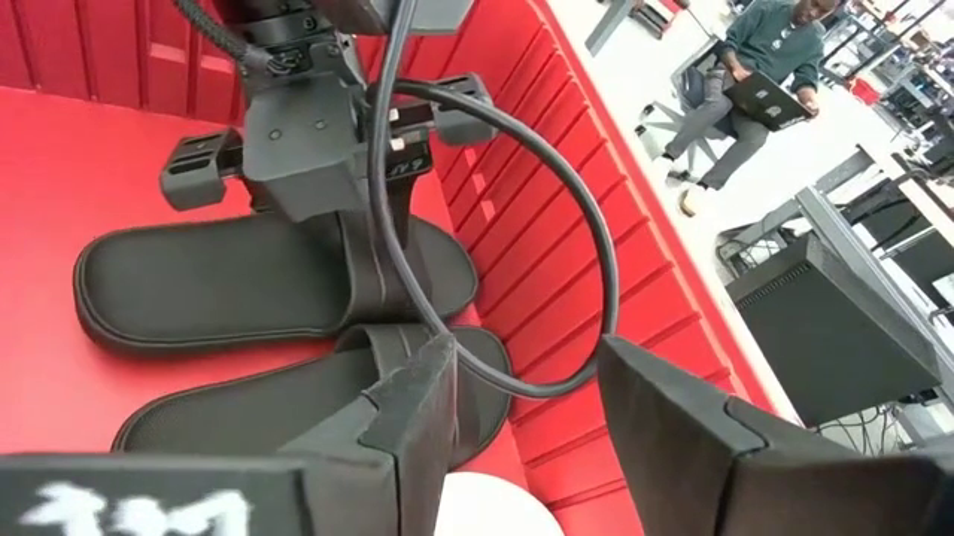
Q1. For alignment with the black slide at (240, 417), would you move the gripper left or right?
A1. left

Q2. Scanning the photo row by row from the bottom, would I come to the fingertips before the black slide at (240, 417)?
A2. no

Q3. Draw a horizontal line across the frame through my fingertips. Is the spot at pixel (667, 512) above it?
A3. no

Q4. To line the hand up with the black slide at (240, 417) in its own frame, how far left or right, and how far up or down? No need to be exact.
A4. 15 centimetres left, 12 centimetres down

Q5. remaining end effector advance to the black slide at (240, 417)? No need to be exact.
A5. 13 centimetres

